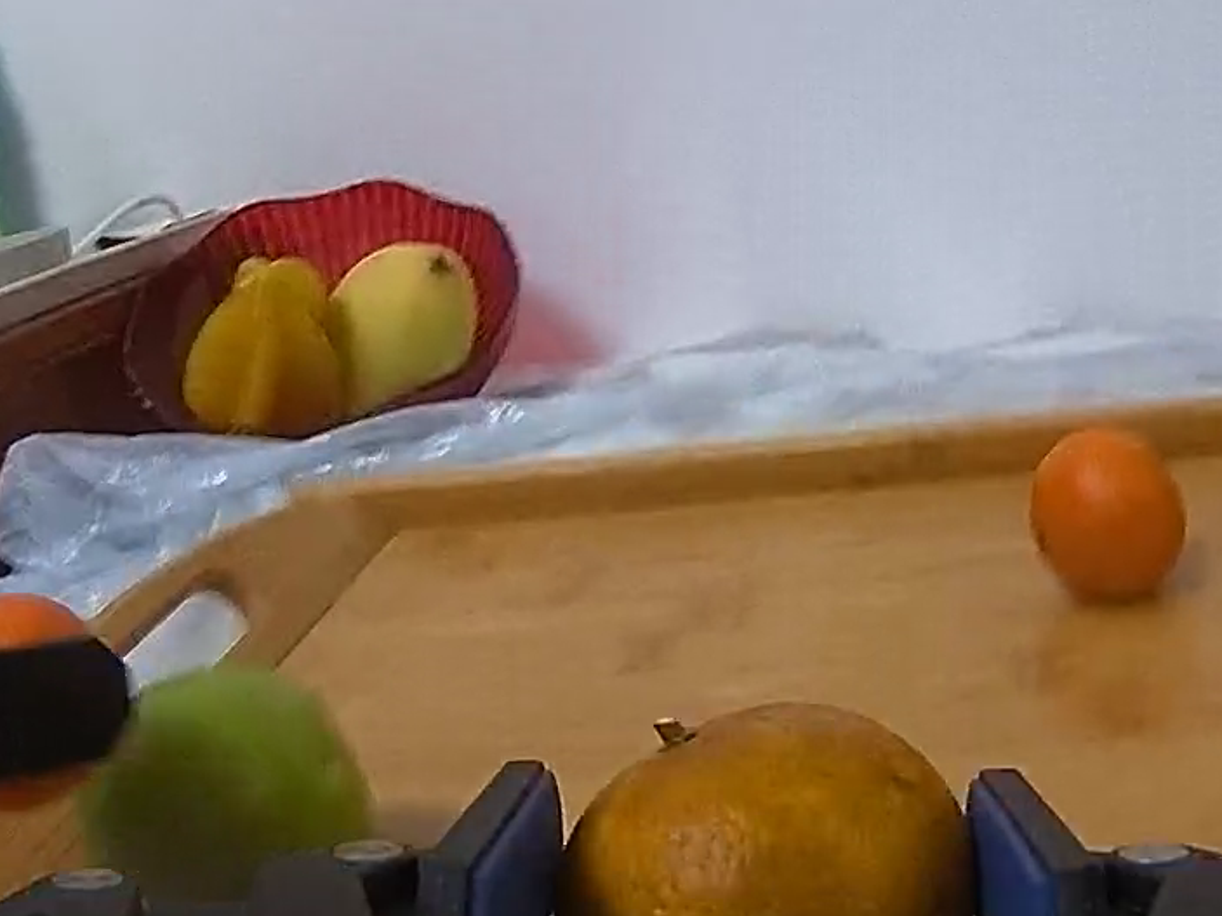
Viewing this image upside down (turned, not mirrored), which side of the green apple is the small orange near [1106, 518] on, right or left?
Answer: Left
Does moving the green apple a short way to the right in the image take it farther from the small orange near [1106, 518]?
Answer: No
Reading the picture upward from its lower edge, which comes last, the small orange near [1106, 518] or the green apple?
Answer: The small orange
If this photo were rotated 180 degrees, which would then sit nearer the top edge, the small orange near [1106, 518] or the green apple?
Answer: The green apple
